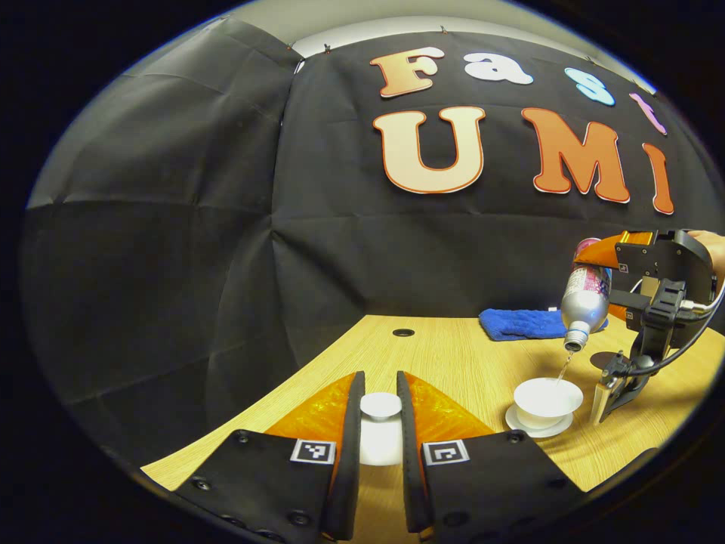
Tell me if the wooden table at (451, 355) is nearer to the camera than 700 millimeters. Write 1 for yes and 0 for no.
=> 1
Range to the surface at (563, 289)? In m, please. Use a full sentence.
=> The estimated depth of the surface at (563, 289) from the camera is 0.532 meters.
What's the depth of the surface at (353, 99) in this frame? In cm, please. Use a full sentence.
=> Relative to the camera, the surface at (353, 99) sits at a depth of 61.8 centimeters.
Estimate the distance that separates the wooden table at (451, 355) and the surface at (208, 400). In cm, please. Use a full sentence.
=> distance from the wooden table at (451, 355) to the surface at (208, 400) is roughly 57.5 centimeters
